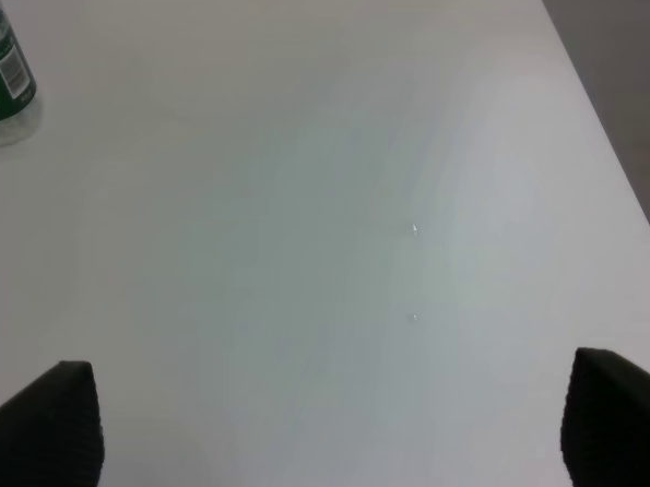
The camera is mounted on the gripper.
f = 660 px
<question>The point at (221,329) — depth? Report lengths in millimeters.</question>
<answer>385 millimeters</answer>
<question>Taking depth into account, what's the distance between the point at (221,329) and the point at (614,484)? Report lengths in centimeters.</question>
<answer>29.9 centimeters</answer>
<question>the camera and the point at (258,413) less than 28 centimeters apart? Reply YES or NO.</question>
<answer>NO</answer>
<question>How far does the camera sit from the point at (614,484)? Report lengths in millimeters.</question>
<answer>106 millimeters</answer>
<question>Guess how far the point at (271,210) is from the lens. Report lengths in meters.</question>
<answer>0.438 meters</answer>
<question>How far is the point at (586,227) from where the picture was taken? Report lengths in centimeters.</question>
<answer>44.4 centimeters</answer>
